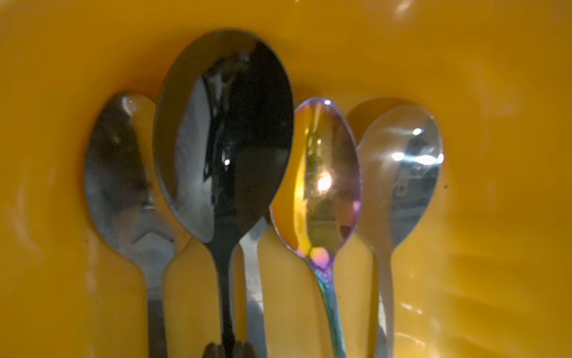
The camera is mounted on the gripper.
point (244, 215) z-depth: 8.6 centimetres
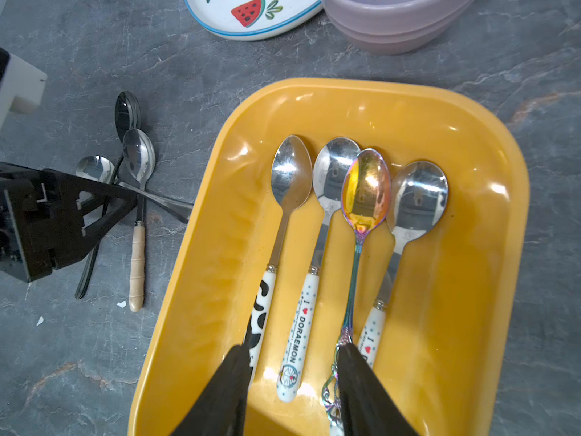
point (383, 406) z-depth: 6.4 centimetres
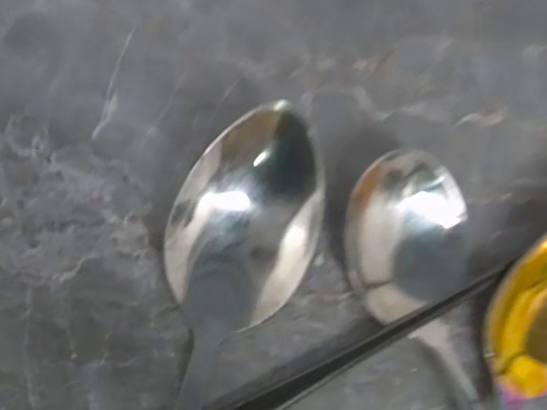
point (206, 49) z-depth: 16.4 centimetres
